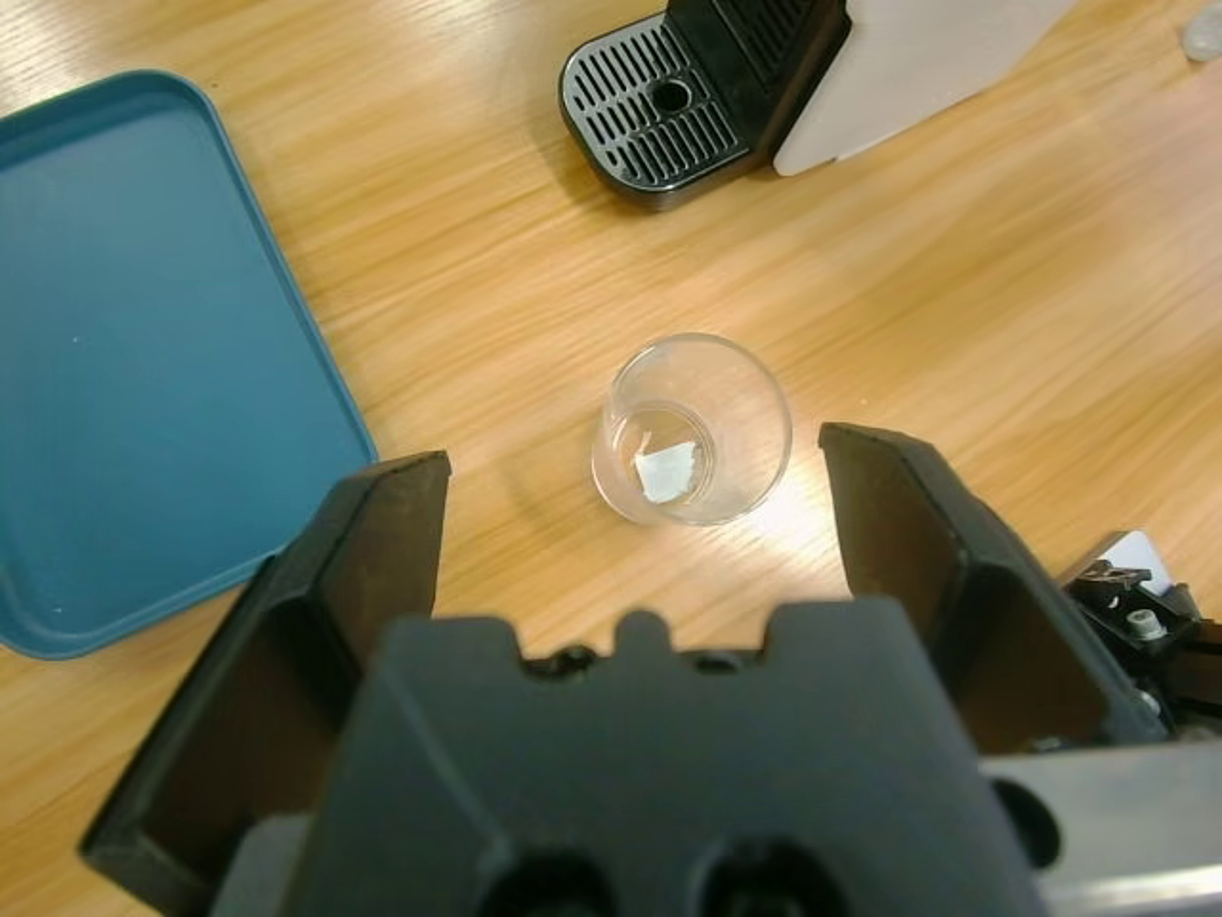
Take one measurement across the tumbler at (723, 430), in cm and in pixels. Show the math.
True size ≈ 10.1 cm
Edges: (599, 426), (793, 433)
Apparent size = sqrt((793 - 599)^2 + (433 - 426)^2) = 194 px
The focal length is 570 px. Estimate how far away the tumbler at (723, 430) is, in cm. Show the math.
Distance from the camera = focal length * true size / apparent size = 570 * 10.1 / 194 = 29.7 cm
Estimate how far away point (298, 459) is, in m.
0.260
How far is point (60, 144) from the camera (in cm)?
25.2
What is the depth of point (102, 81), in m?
0.247
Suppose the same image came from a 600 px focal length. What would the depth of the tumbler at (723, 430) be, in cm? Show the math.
Distance from the camera = focal length * true size / apparent size = 600 * 10.1 / 194 = 31.2 cm
